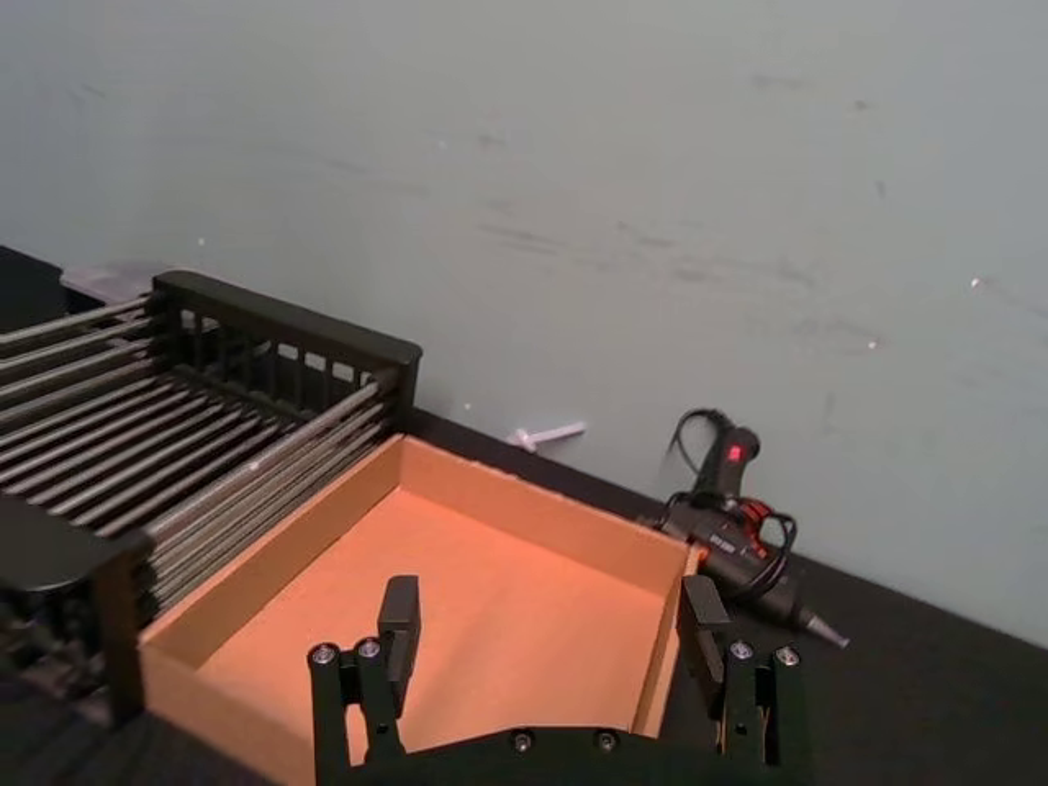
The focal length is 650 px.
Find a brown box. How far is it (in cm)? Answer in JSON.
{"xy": [551, 593], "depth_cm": 37.3}
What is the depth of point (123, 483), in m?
0.379
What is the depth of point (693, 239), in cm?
41.9
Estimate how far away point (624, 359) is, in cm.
46.6
